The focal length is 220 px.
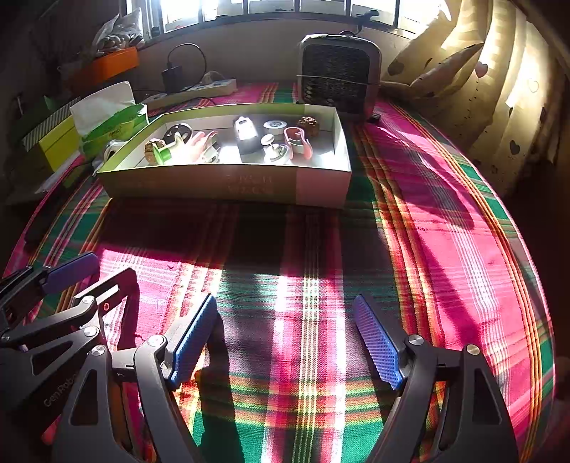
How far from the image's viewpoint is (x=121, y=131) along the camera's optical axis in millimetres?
251

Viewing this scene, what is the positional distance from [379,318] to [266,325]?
60mm

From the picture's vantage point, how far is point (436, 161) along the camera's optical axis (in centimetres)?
22.7

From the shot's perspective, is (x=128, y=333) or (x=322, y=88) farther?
(x=322, y=88)

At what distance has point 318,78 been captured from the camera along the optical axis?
0.24 m

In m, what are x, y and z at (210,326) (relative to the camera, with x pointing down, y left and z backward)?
(0.044, 0.037, -0.100)

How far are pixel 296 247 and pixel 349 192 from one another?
7.4cm

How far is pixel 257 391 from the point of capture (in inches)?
3.56

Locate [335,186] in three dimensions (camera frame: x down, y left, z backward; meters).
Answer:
(-0.037, -0.037, -0.147)

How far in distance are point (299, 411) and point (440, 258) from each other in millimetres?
143

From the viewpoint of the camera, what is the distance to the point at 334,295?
0.406 ft

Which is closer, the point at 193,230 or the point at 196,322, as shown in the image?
the point at 196,322

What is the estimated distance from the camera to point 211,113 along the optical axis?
0.799 feet

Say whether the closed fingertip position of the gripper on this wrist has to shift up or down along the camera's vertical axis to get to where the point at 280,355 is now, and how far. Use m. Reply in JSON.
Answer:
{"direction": "down", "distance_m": 0.024}

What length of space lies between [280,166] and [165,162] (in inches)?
5.20

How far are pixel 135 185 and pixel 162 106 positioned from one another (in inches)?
15.23

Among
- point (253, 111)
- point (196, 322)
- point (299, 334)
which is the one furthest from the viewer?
point (253, 111)

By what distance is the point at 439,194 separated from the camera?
0.18 meters

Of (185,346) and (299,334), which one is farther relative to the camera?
(299,334)

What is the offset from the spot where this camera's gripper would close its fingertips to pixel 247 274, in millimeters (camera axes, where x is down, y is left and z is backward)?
(-15, 23, -4)

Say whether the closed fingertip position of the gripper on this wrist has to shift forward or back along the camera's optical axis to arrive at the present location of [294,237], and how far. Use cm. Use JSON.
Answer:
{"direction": "forward", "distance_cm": 2.1}

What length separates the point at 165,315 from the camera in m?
0.11

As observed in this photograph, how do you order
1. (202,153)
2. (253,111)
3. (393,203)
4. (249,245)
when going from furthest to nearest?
(253,111) > (202,153) > (393,203) > (249,245)

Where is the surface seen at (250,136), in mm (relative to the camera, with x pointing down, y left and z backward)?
(-103, 33, -203)

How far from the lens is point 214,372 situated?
0.10m

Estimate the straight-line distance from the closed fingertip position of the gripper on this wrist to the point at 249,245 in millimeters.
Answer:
43

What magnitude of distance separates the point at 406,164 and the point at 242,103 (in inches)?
11.86
